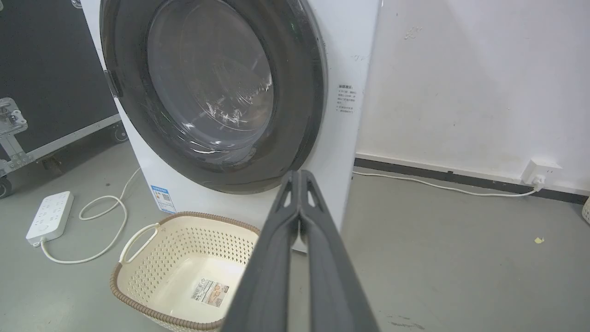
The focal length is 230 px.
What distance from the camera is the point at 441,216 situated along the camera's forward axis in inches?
31.48

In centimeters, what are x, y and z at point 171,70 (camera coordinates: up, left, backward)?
(21.3, 27.5, -50.4)

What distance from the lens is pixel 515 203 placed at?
84.3cm

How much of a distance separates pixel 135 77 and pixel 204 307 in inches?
21.91

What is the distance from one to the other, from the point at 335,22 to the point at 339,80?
8.4cm

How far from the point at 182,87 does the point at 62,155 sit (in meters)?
1.102

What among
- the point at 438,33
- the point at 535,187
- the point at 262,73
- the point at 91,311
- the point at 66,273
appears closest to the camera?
the point at 262,73

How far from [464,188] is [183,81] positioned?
42.29 inches

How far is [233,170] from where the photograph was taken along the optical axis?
491 millimetres

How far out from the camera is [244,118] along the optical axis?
0.509 metres

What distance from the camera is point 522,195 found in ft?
2.829

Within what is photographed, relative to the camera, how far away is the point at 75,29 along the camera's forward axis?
0.911 metres

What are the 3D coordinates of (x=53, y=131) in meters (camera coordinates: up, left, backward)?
(0.141, 1.017, -0.908)

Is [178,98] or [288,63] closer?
[288,63]

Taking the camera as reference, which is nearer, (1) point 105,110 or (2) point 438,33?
(2) point 438,33

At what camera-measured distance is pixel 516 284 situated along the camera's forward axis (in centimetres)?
58.0

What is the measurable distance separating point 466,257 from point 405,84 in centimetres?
60.2

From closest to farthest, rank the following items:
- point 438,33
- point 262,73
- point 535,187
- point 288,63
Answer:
1. point 288,63
2. point 262,73
3. point 438,33
4. point 535,187

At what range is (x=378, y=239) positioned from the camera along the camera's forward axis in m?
0.716

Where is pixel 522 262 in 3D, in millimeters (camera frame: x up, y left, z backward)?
(-291, -682, -635)

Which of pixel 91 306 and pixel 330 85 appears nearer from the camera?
pixel 330 85

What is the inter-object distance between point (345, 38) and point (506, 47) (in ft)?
2.318

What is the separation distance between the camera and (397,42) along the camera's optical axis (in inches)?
29.92
